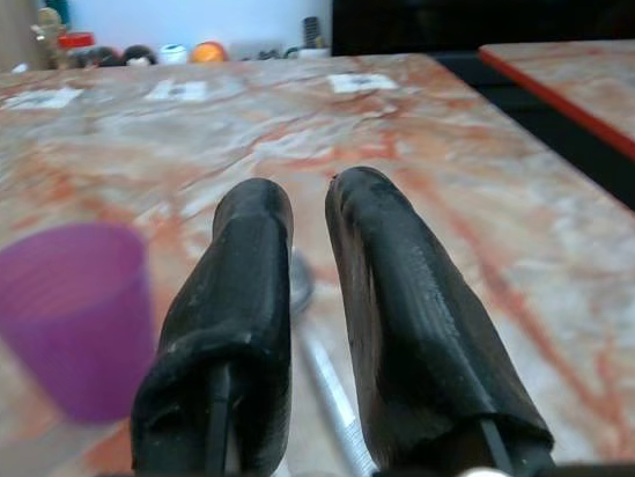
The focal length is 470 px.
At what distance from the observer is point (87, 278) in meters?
0.234

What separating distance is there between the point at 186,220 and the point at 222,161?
0.128 metres

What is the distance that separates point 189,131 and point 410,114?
0.294 meters

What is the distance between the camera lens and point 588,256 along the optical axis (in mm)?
358

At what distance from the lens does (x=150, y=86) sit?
800 millimetres

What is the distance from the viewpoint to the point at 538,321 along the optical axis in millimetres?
299

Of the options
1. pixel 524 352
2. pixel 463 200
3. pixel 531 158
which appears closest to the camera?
pixel 524 352

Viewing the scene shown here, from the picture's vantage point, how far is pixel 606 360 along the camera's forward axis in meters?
0.272

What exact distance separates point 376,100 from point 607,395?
1.742 ft

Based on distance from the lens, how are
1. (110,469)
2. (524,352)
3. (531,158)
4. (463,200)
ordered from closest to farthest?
(110,469), (524,352), (463,200), (531,158)

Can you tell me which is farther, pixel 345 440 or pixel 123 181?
pixel 123 181

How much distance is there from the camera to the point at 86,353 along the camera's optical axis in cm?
19.4

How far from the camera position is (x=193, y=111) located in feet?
2.194

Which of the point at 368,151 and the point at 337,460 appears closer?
the point at 337,460

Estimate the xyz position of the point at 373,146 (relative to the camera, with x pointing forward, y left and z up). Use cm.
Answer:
(54.1, -6.2, 10.5)

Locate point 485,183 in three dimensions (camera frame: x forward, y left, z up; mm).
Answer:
(463, -162, 53)

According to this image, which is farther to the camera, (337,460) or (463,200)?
(463,200)

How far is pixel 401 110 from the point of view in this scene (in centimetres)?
65.6

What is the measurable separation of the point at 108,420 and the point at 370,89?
63.7cm

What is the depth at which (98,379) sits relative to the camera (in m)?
0.209

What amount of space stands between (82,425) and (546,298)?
289 mm

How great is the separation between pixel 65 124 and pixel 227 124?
0.229 m

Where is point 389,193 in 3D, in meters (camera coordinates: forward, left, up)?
(0.088, -0.013, 0.008)
